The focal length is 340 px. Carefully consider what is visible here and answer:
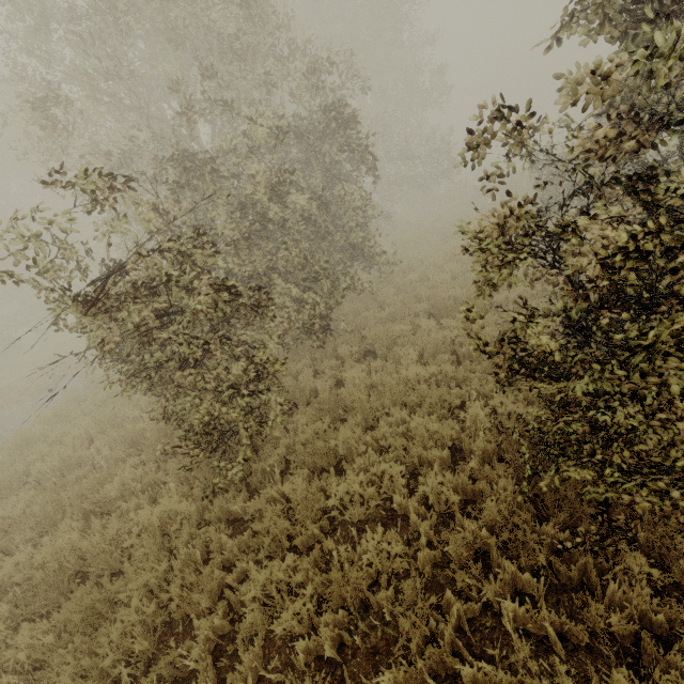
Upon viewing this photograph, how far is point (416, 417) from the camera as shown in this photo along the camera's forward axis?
5.18 metres

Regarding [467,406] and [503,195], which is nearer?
[467,406]

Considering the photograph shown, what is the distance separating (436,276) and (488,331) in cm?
435

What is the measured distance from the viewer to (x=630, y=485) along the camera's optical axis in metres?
2.42

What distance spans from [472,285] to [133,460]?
6.87m

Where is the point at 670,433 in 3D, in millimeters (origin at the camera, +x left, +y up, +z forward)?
(-2136, -594, 2223)

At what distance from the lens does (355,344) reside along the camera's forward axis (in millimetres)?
8219

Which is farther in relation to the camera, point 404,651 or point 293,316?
point 293,316

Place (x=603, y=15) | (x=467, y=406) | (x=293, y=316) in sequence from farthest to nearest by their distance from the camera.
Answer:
(x=293, y=316) > (x=467, y=406) > (x=603, y=15)

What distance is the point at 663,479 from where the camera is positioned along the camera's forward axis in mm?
2367

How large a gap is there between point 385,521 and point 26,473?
8363 mm

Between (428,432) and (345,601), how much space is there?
2.47 metres

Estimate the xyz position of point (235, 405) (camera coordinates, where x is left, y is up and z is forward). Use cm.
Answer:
(141, -84, 453)

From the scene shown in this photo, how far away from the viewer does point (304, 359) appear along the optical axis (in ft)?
26.8

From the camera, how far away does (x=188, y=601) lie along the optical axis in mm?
3672

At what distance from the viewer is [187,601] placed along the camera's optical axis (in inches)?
145

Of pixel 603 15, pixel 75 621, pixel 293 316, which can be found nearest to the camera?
pixel 603 15

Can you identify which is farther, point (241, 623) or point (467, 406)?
point (467, 406)

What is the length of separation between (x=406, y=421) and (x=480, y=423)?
106 cm

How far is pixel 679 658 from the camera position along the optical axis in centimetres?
241

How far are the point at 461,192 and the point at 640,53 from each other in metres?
25.9

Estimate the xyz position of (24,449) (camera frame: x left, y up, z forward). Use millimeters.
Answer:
(7238, -2445, 7785)

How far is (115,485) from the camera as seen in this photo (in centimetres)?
555
